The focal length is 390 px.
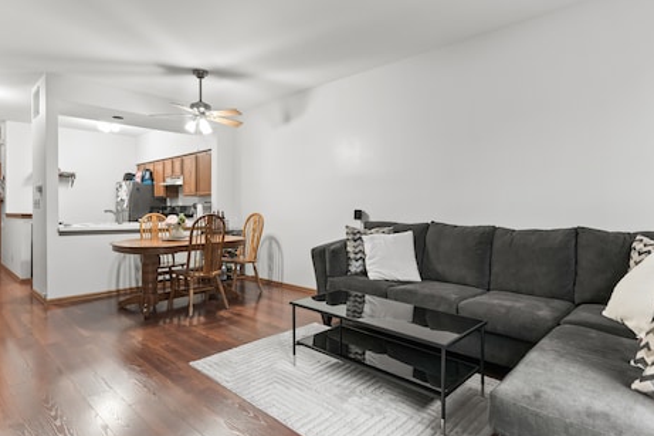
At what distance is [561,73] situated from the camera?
304 centimetres

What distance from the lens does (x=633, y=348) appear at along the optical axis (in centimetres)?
169

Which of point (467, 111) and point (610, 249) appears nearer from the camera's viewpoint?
point (610, 249)

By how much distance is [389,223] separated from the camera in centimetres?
383

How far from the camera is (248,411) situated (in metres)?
1.95

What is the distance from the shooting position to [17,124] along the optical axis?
20.2ft

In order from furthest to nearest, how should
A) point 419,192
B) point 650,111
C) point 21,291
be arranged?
point 21,291 → point 419,192 → point 650,111

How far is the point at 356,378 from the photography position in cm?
232

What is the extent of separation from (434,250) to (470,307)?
2.82 ft

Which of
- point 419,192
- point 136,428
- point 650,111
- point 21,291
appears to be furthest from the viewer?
point 21,291

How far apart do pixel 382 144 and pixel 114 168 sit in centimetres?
592

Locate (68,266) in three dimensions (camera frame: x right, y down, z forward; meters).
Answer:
(-2.89, 0.54, 4.13)

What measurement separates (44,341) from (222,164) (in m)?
3.41

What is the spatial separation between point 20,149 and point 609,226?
787cm

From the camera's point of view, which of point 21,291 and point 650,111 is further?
point 21,291

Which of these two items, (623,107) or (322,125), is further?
(322,125)

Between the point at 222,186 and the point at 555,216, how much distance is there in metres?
4.27

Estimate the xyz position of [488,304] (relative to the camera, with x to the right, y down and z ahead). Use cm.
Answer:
(102, 55, 249)

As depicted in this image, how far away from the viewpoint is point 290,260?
16.5ft

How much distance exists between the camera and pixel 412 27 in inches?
128

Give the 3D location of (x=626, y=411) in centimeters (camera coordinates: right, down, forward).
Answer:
(89, 58, 118)

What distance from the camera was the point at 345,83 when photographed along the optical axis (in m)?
4.41

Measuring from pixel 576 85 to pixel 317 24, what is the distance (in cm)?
200
